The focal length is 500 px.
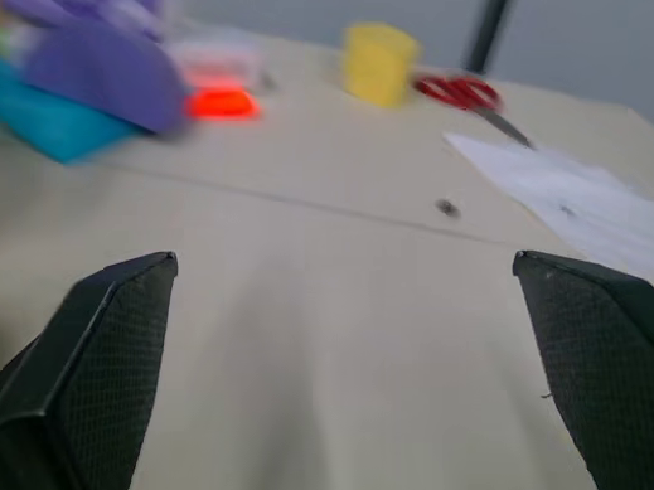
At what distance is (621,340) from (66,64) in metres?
0.325

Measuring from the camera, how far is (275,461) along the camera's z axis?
156 millimetres

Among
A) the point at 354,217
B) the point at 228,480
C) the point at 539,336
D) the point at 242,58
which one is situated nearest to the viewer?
the point at 539,336

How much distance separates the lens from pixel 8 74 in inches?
11.60

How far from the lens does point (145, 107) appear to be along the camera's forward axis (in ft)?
1.032

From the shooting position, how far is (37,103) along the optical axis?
28.7 centimetres

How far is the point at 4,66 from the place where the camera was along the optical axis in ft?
0.978

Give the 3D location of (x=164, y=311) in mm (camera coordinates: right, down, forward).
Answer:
(-31, 13, 93)

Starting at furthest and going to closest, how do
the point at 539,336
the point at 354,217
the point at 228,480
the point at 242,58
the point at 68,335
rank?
1. the point at 242,58
2. the point at 354,217
3. the point at 228,480
4. the point at 539,336
5. the point at 68,335

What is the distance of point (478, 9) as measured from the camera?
0.790 metres

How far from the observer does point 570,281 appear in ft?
0.282

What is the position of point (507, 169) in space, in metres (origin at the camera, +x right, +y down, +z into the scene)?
(0.145, -0.061, 0.409)

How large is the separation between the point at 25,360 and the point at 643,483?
0.268 ft

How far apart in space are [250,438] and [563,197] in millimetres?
317

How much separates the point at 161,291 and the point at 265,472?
0.288 ft

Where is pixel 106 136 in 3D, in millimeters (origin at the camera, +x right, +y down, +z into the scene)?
(-141, -70, 311)

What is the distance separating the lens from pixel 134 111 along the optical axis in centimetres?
31.0

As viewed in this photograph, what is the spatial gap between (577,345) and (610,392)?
1.0cm

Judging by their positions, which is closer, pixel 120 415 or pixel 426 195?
pixel 120 415

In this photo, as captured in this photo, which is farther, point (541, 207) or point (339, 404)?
point (541, 207)

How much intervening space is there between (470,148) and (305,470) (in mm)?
344

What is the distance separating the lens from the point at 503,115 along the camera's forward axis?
0.531 metres

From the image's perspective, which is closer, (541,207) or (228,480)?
(228,480)
